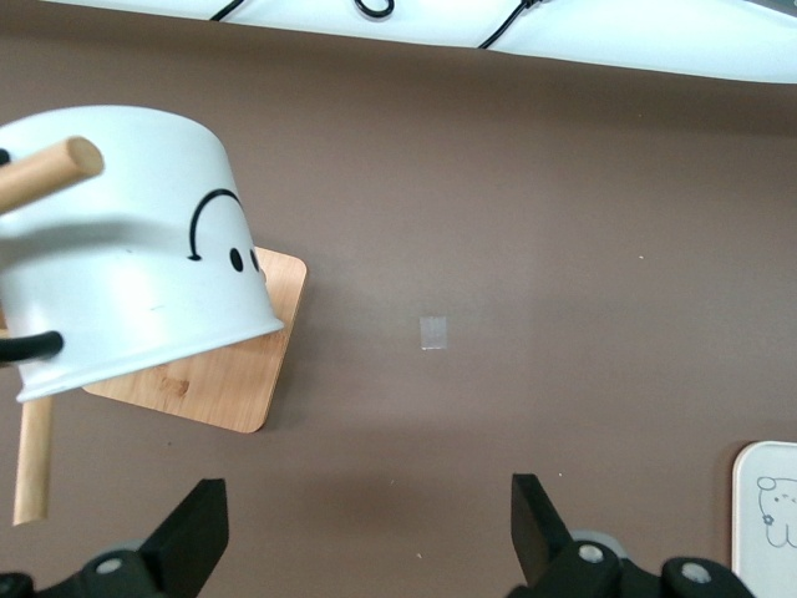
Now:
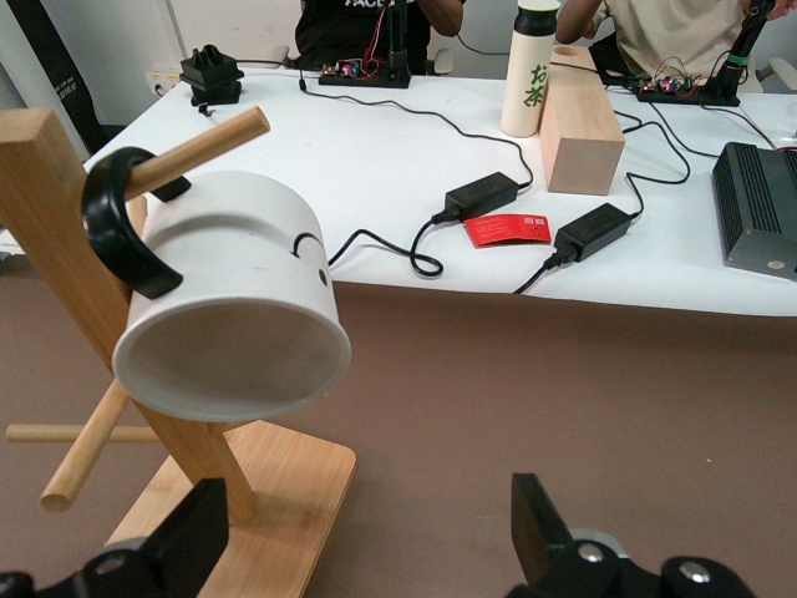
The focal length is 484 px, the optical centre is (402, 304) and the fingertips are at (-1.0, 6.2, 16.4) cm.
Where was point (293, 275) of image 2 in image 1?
[199, 297]
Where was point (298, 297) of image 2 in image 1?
[213, 328]
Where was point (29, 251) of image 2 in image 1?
out of view
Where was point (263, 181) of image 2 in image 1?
[123, 125]
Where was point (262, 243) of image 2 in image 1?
[147, 262]
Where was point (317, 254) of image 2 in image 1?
[225, 223]
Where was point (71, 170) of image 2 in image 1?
out of view
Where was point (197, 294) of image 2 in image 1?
[92, 369]
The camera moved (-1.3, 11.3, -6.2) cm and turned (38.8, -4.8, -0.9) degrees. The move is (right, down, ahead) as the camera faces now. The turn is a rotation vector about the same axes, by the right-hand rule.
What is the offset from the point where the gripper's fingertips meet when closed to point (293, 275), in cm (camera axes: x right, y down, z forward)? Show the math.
Match in image 1: (199, 297)
Lens distortion: small
Without the rotation = (199, 297) rotated by (-38.8, 4.8, 0.9) degrees = (198, 670)
Parallax in y = 670 - 275 = 395 px
Pixels from centre = 670 - 304 = 366 px
Depth = (focal length * move down - pixels from centre * move ahead) / parallax = (484 * 11.3 - 366 * (-6.2)) / 395 = (5469.2 - (-2269.2)) / 395 = 7738.4 / 395 = 19.6 cm
Right of the camera = (x - centre x) * depth / focal length = (293 - 402) * 19.6 / 484 = -4.4 cm
Down from the camera = (y - centre y) * depth / focal length = (275 - 304) * 19.6 / 484 = -1.2 cm
Offset = (right, down, depth) - fingertips = (-4.4, -1.2, 19.6) - (-1.0, 6.2, 16.4) = (-3.4, -7.4, 3.2) cm
Between the fingers? no
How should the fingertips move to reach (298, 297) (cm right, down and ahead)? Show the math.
Match in image 1: (213, 328)
Lens distortion: small
Without the rotation = (213, 328) rotated by (-38.8, 4.8, 0.9) degrees = (203, 721)
Parallax in y = 721 - 297 = 424 px
Pixels from centre = 721 - 304 = 417 px
Depth = (focal length * move down - pixels from centre * move ahead) / parallax = (484 * 11.3 - 417 * (-6.2)) / 424 = (5469.2 - (-2585.4)) / 424 = 8054.6 / 424 = 19.0 cm
Right of the camera = (x - centre x) * depth / focal length = (298 - 402) * 19.0 / 484 = -4.1 cm
Down from the camera = (y - centre y) * depth / focal length = (297 - 304) * 19.0 / 484 = -0.3 cm
Offset = (right, down, depth) - fingertips = (-4.1, -0.3, 19.0) - (-1.0, 6.2, 16.4) = (-3.1, -6.5, 2.6) cm
Between the fingers? no
